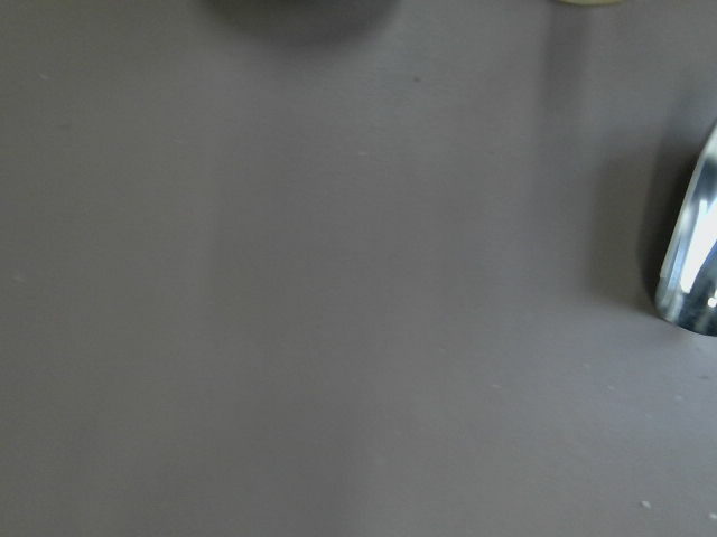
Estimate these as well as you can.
What distance is there between point (81, 401) and point (249, 86) (metres)? Return JSON.
Answer:
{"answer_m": 0.206}
Say the depth of point (27, 442). In metres, please. Return JSON.
Answer:
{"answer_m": 0.284}
Find the distance between point (514, 322) and point (585, 179). In metres, please. Return JSON.
Answer:
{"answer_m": 0.098}
what is distance of point (81, 401) to the camera
In metres, please. Return JSON.
Answer:
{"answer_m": 0.288}
Give me the depth of point (514, 322). In metres, please. Return JSON.
Answer:
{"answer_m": 0.301}
Give an estimate of the distance between point (536, 422) and point (27, 442). In metres, please. Return JSON.
Answer:
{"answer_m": 0.283}
